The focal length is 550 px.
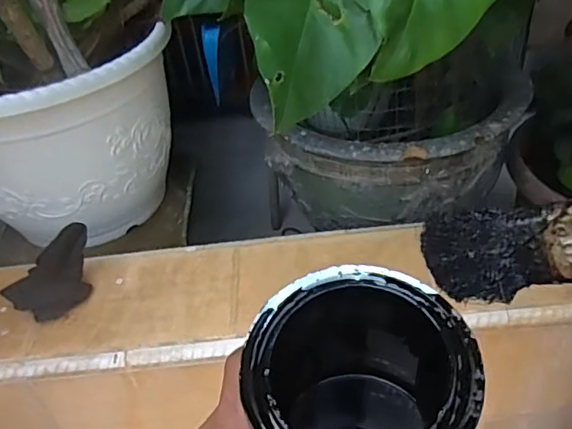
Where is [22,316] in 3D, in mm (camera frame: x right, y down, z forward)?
(-327, 126, 701)

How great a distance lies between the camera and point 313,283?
0.849ft

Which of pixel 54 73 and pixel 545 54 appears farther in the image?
pixel 545 54

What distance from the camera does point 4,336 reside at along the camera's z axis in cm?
69.1

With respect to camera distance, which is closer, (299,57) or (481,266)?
(481,266)

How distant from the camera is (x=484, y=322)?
2.061 feet

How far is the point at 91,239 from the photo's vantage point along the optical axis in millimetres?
840

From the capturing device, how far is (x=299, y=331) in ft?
1.376

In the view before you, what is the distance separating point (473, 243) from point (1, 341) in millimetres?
671

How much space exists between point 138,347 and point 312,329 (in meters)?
0.308

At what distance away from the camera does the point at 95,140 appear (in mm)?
746

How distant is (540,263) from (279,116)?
32.4cm

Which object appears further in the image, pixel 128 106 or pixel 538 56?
pixel 538 56

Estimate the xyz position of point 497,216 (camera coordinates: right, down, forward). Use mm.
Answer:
(67, 1, 171)

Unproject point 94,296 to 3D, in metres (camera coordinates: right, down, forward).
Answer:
(-0.245, 0.105, 0.717)

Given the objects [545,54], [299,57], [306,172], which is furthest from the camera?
[545,54]

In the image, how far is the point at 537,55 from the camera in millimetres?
1430

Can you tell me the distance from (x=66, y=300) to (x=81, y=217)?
0.480 feet

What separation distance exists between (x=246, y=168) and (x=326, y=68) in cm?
83.5

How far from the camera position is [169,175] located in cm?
98.5

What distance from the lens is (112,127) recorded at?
0.752 metres

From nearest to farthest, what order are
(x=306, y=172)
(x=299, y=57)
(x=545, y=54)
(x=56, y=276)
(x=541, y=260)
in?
(x=541, y=260) → (x=299, y=57) → (x=56, y=276) → (x=306, y=172) → (x=545, y=54)

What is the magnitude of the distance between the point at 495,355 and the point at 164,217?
560 mm
